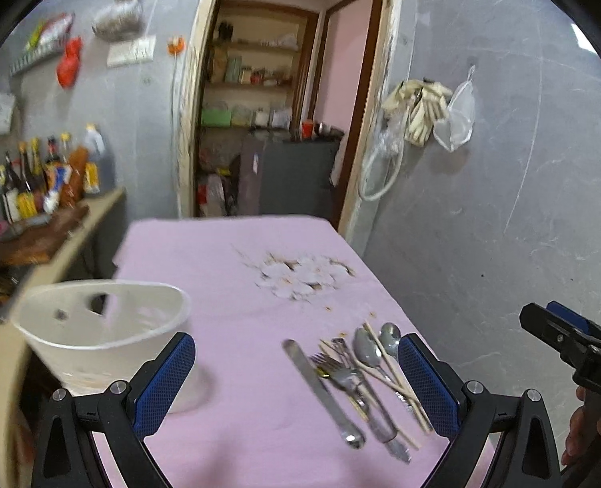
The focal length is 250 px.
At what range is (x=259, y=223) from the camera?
0.578 meters

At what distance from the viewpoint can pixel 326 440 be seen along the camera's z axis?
0.623 feet

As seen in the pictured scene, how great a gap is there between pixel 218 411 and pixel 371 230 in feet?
3.556

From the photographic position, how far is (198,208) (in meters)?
1.675

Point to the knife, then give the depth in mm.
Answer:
[325, 395], 241 mm

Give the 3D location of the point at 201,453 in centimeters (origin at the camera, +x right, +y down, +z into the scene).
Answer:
(-9.4, 19.5, 15.5)

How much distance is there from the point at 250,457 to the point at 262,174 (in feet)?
4.047

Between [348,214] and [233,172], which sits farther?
[233,172]

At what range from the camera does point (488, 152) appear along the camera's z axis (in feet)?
1.826

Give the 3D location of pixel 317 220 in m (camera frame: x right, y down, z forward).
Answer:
(0.045, -0.062, 0.643)

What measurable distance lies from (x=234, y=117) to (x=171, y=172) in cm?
133.5

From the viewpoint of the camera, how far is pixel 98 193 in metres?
0.594

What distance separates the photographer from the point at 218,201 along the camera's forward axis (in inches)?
67.54

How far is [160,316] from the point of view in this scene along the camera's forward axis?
196 mm

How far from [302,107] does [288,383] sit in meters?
2.099

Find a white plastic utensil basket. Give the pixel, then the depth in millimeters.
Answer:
(101, 330), 183 millimeters

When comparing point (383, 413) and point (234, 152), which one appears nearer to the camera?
point (383, 413)

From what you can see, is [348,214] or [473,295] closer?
[473,295]

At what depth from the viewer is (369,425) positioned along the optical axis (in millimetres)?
209
